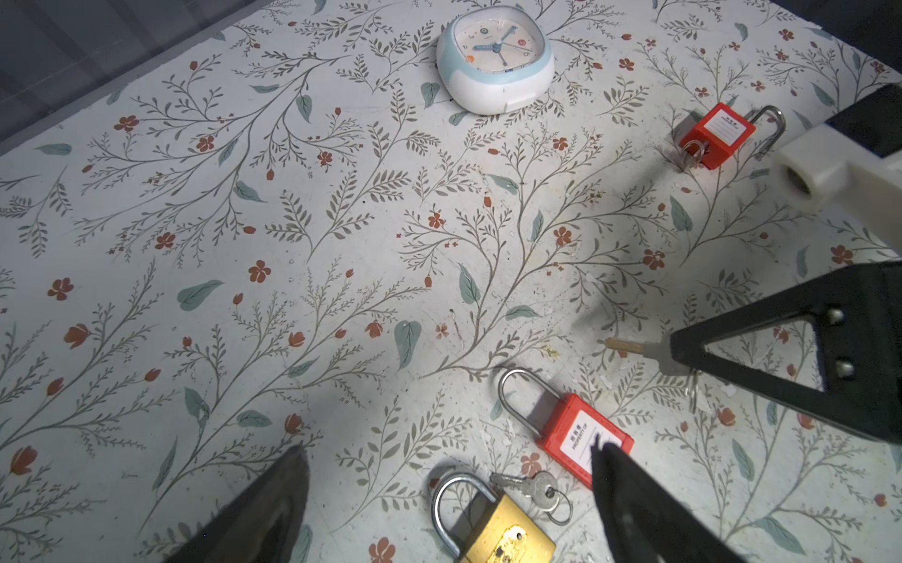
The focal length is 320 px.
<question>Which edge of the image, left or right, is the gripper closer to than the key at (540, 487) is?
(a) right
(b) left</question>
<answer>b</answer>
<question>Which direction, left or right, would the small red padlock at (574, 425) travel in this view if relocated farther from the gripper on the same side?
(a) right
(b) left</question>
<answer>a</answer>
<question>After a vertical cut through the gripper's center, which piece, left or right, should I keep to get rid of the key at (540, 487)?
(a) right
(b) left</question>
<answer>b</answer>
